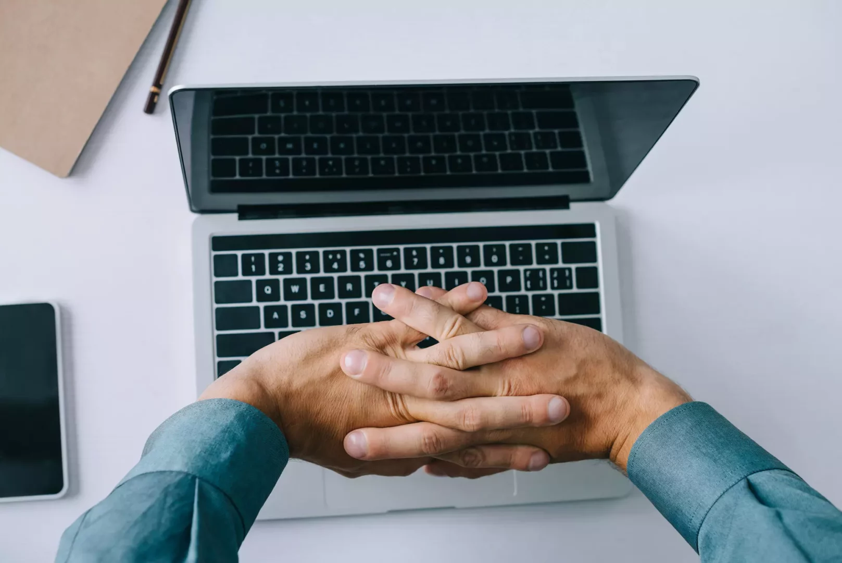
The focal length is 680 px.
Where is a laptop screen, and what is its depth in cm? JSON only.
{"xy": [418, 142], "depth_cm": 43.8}
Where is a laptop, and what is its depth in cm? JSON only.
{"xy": [409, 228], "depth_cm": 49.9}
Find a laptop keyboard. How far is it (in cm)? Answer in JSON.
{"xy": [410, 260], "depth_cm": 49.7}
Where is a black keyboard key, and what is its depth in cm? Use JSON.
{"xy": [242, 343], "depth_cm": 48.3}
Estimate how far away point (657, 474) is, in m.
0.390
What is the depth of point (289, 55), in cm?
51.5
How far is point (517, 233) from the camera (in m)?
0.505
